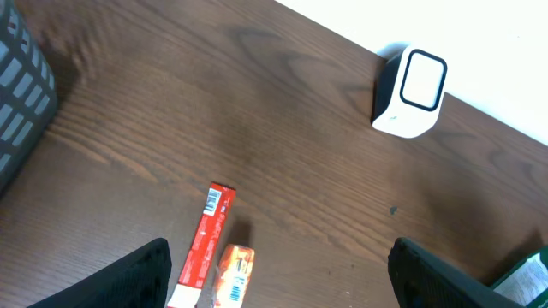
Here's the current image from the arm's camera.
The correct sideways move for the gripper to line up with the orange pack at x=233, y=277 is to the left.
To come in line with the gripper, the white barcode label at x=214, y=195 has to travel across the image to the right.
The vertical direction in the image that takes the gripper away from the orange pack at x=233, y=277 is up.
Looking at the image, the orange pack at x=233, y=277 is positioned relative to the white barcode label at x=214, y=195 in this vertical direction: down.
